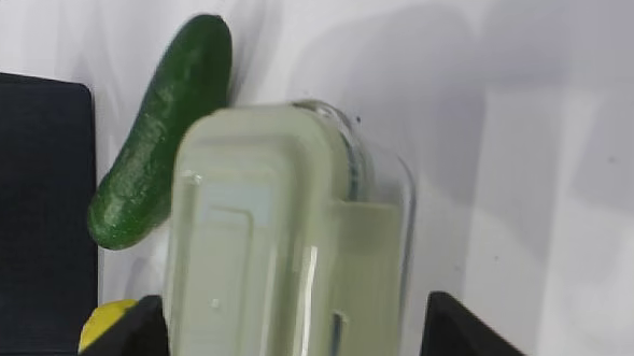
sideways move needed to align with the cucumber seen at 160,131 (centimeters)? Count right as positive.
-6.7

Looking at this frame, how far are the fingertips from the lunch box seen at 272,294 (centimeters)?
4.6

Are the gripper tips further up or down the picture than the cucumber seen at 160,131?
down

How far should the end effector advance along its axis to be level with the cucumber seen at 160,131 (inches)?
7.1

